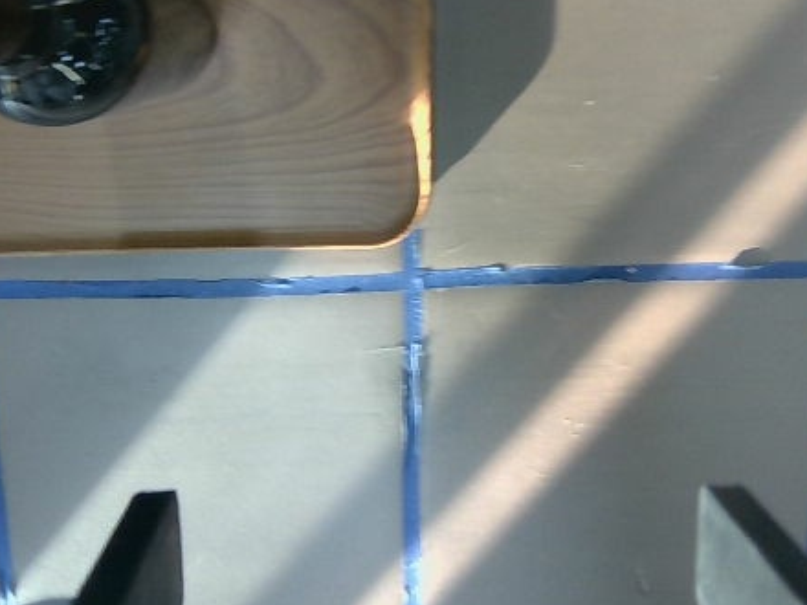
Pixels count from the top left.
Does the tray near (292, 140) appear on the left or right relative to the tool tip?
left
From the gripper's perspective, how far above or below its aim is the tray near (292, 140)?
up: 0.060 meters
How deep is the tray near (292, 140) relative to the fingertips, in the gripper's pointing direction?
0.304 meters
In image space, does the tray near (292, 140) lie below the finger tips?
no
